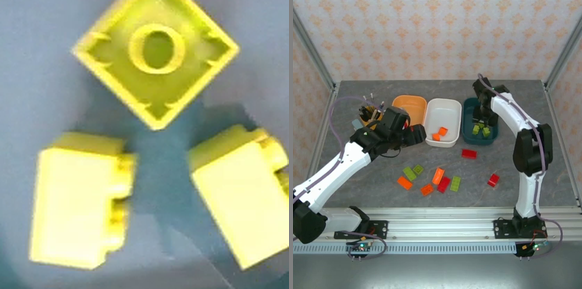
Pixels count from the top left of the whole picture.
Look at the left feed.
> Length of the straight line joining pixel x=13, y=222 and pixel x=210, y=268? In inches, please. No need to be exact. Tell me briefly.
As the crow flies, pixel x=13, y=222 to pixel x=210, y=268 is 3 in.
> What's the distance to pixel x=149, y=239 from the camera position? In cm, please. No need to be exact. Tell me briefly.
The z-distance from the camera to pixel x=149, y=239 is 18 cm.
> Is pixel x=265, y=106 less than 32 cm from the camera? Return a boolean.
true
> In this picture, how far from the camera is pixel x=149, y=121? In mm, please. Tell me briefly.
The distance from the camera to pixel x=149, y=121 is 150 mm.
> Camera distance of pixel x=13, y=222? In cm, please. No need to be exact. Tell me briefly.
The camera is separated from pixel x=13, y=222 by 18 cm.
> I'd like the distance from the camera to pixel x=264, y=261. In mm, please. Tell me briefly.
The z-distance from the camera to pixel x=264, y=261 is 182 mm.
